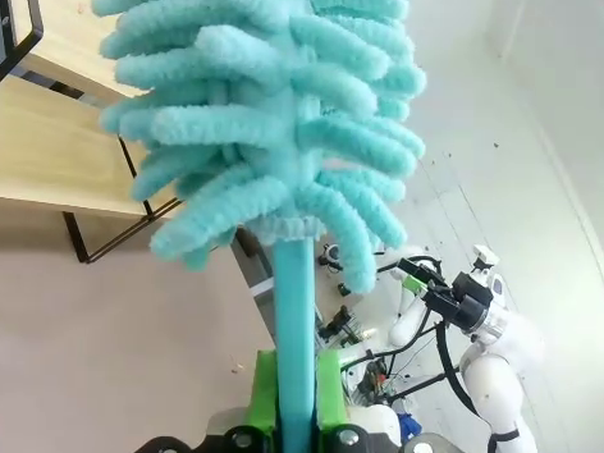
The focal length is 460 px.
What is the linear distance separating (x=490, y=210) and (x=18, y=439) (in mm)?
3519

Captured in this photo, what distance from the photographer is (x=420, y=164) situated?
361.3 cm

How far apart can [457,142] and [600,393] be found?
7.798ft

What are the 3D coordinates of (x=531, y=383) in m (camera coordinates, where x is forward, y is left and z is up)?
(3.300, -1.872, -1.237)

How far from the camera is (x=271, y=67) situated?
84 millimetres

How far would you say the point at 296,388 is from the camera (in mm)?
112

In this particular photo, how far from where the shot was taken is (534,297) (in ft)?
10.861

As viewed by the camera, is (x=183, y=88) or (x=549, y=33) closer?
(x=183, y=88)

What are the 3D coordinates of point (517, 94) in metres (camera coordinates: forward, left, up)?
(3.309, -1.696, 1.063)

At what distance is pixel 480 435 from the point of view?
10.149ft

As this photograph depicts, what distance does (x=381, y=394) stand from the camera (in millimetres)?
2461

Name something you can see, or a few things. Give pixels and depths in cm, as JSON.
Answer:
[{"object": "teal chenille duster", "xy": [264, 86], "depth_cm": 8.7}]

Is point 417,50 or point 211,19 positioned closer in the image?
point 211,19

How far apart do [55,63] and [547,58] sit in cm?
296.0

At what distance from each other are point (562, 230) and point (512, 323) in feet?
9.560

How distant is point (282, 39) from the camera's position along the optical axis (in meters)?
0.086

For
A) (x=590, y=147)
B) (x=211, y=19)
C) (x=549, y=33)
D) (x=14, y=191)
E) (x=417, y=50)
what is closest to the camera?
(x=211, y=19)

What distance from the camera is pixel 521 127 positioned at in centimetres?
331.6
